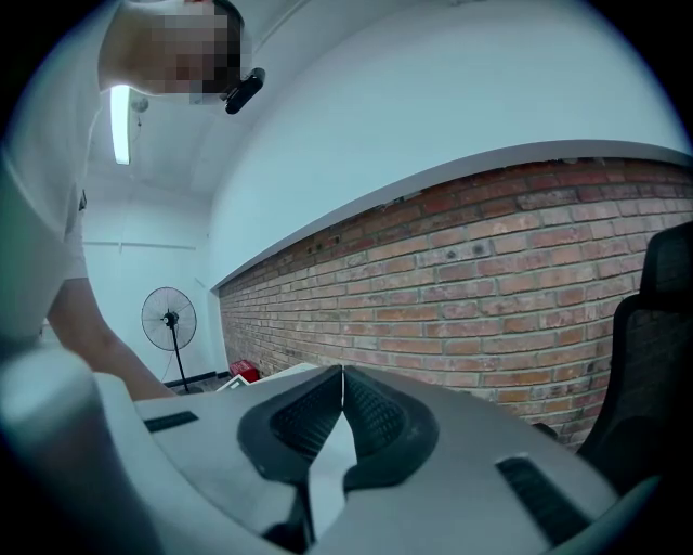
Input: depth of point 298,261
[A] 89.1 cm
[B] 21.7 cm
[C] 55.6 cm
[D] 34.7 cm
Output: A
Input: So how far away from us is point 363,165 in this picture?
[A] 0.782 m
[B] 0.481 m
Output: B
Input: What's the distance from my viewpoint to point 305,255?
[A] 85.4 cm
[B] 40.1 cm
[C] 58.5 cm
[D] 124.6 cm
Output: A
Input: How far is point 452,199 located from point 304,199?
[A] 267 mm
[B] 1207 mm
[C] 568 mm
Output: C
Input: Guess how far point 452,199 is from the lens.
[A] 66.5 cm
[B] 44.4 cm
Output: B
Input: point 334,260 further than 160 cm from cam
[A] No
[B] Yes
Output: A
